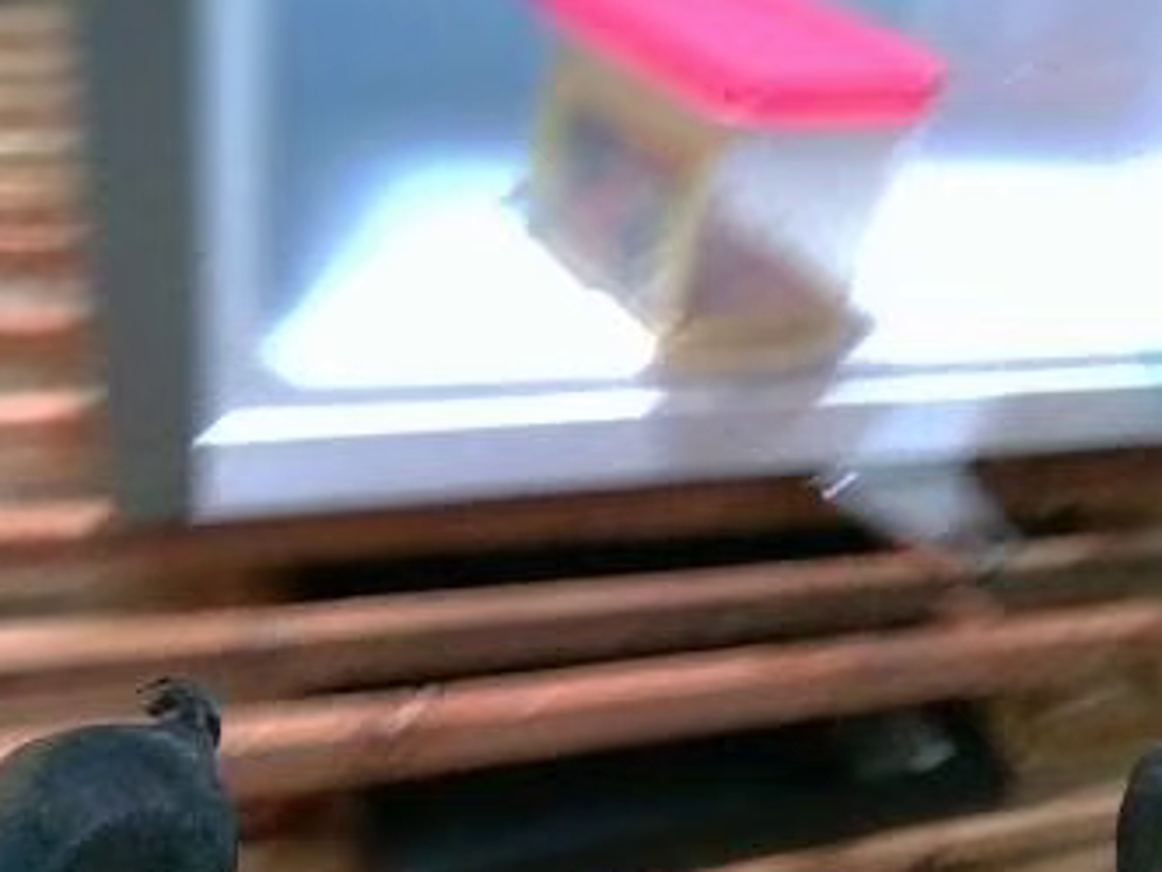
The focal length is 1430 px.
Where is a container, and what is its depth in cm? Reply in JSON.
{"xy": [722, 127], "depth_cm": 31.5}
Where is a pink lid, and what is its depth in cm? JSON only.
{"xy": [747, 47], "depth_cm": 32.0}
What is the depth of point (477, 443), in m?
0.33
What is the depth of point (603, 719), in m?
0.33
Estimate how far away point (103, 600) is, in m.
0.33
